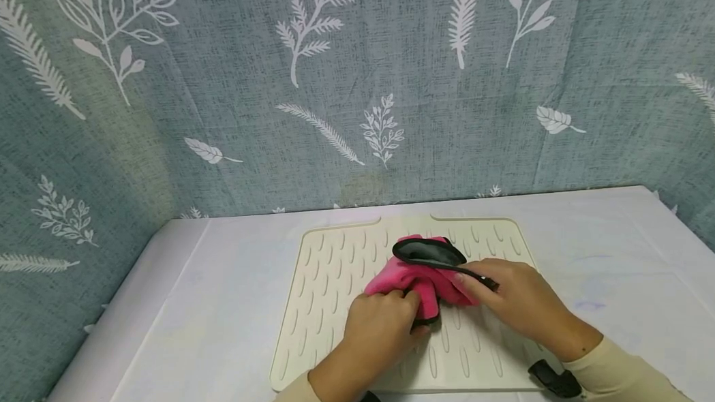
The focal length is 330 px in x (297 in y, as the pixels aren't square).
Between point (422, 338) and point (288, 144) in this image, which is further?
point (288, 144)

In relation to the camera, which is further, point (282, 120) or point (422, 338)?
point (282, 120)

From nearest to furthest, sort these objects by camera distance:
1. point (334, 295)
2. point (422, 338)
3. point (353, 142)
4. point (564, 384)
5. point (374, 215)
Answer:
point (564, 384) < point (422, 338) < point (334, 295) < point (353, 142) < point (374, 215)

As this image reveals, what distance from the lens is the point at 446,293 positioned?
46.4cm

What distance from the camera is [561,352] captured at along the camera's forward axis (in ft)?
1.08

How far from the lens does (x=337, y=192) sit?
0.67m

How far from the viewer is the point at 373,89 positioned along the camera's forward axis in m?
0.53

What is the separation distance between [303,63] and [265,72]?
0.06m

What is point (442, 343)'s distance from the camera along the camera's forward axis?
453 millimetres

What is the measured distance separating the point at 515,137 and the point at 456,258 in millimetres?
271

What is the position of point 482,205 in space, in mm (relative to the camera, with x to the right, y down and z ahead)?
(248, 9, 644)

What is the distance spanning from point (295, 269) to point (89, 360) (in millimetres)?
333

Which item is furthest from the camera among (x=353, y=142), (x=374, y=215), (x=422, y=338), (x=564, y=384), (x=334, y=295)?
(x=374, y=215)

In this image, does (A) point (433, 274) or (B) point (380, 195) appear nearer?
(A) point (433, 274)

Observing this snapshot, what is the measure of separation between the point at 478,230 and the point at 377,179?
8.52 inches

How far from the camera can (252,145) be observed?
598 millimetres

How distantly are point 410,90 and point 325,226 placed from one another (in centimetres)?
32.2

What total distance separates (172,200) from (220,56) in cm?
36.6

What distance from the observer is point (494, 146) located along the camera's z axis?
0.59 meters

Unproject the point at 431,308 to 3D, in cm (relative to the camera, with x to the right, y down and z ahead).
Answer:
(10.2, 16.3, 45.6)

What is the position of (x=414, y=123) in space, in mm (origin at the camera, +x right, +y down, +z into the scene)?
(99, -149, 569)

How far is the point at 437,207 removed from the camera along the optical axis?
2.152 feet

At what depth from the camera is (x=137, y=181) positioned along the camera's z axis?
64.2 centimetres
